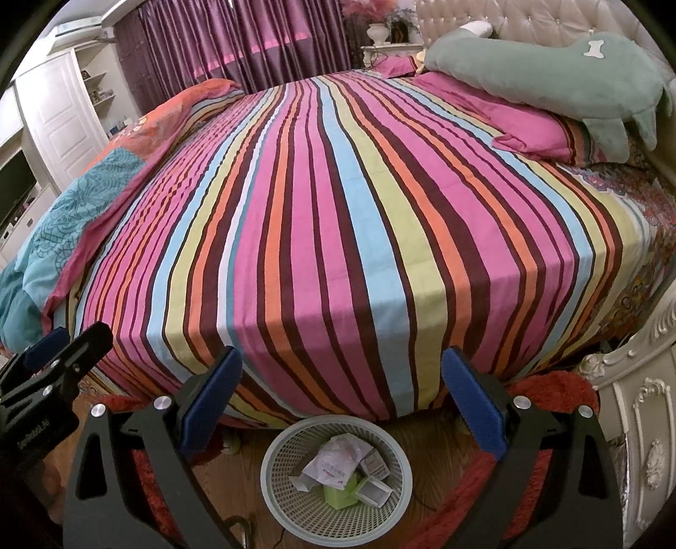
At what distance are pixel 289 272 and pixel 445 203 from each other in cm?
18.9

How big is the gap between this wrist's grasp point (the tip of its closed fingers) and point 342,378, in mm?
172

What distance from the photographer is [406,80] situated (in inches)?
30.79

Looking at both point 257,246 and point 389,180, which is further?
point 389,180

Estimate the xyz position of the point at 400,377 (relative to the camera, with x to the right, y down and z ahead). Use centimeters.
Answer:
(6.9, 12.3, 29.3)

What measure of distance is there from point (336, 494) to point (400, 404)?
26.7 centimetres

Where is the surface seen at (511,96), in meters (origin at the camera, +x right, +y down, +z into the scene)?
(0.320, -0.342, 0.325)

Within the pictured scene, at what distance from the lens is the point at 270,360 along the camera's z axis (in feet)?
0.829

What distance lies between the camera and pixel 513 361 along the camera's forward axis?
301mm

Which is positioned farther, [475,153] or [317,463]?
[317,463]

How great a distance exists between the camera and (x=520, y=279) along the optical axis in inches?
8.30

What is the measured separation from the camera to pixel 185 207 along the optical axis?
395 mm

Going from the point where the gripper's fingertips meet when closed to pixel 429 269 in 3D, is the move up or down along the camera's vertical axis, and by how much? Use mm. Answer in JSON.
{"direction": "up", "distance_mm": 43}

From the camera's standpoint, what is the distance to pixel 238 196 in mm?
373

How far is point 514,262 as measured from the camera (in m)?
0.216

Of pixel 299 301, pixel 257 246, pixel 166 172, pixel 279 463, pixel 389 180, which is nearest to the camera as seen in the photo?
pixel 299 301

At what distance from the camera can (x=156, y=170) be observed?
0.618m

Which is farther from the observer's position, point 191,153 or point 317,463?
point 191,153

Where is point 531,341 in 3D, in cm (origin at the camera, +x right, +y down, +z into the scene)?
(25.2, 8.7, 27.2)

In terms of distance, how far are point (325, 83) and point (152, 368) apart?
1215 mm

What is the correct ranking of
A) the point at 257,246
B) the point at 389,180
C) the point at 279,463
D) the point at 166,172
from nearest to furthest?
the point at 257,246 → the point at 389,180 → the point at 279,463 → the point at 166,172

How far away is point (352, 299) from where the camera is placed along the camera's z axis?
229 millimetres

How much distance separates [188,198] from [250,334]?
13.55 inches

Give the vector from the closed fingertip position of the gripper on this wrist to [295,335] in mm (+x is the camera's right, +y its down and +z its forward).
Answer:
(-46, 18, 104)

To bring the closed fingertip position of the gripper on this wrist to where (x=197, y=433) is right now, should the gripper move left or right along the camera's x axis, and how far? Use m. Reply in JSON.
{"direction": "left", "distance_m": 0.045}

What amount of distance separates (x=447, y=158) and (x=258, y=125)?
55.3 centimetres

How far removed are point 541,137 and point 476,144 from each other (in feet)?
0.409
